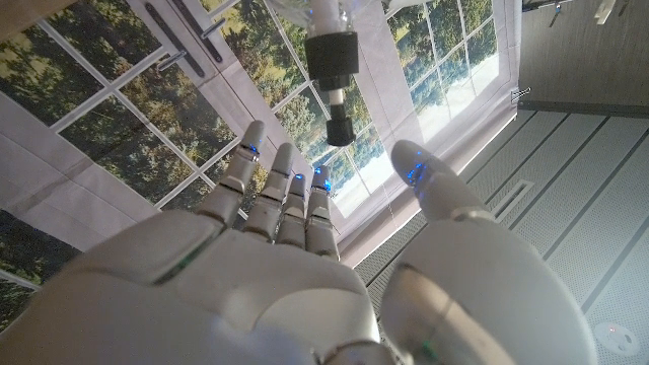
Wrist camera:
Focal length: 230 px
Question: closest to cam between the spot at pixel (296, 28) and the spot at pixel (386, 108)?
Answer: the spot at pixel (296, 28)

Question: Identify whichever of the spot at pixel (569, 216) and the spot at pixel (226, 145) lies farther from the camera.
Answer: The spot at pixel (569, 216) sits farther back.

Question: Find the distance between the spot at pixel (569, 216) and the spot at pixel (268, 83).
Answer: My estimate is 64.4 in.

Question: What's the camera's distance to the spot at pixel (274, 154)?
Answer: That's 22.8 in.

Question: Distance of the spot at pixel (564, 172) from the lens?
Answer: The depth is 54.4 in.

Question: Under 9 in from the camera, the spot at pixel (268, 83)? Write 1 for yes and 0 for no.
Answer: 0

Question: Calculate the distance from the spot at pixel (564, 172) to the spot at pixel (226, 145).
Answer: Around 73.9 in, point to point.

